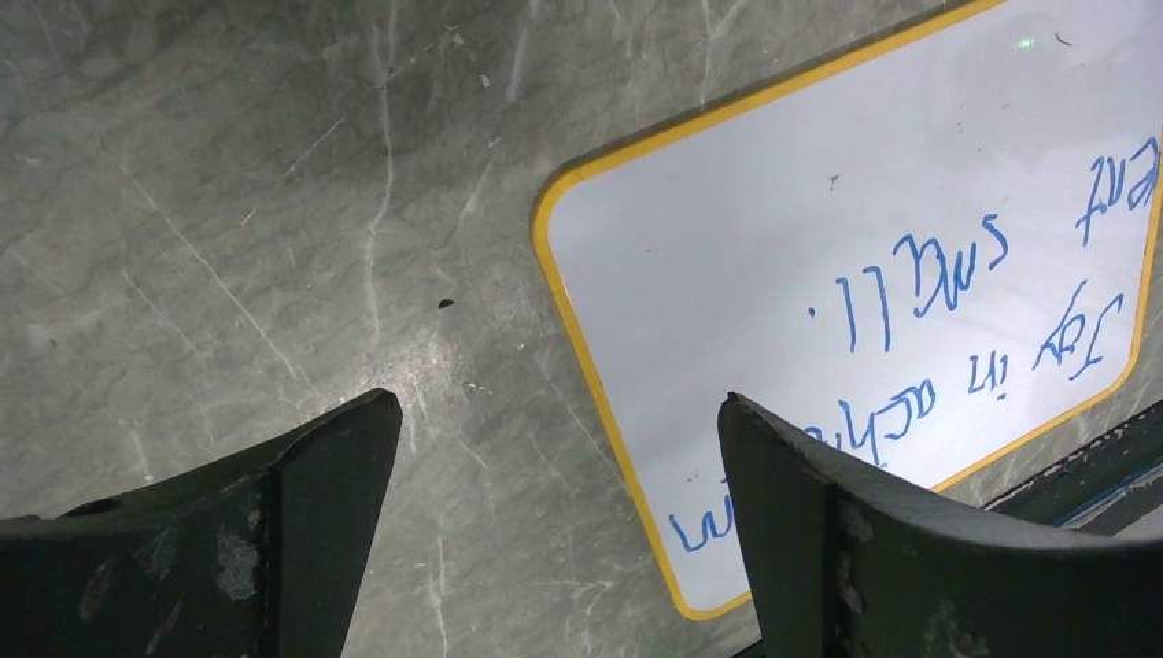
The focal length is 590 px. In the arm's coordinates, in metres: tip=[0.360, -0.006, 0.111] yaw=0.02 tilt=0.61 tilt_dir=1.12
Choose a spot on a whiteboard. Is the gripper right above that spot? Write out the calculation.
Whiteboard: pixel (857, 252)
Where the gripper would land: (490, 292)
Error right in the picture ≈ 0.179 m
Error up in the picture ≈ 0.006 m
Picture right, in the arm's axes = (cos(yaw), sin(yaw)) = (cos(0.02), sin(0.02)) = (1.000, 0.020)
Picture up, in the arm's axes = (-sin(yaw), cos(yaw)) = (-0.020, 1.000)
Move = error right * picture right + error up * picture up = 0.179 * (1.000, 0.020) + 0.006 * (-0.020, 1.000) = (0.179, 0.010) m
Target = tip + move = (0.360, -0.006) + (0.179, 0.010) = (0.539, 0.004) m
Distance to move = sqrt(0.179^2 + 0.010^2) = 0.179 m
Lined up (within 0.02 m)? 0.179 >= 0.02, so no
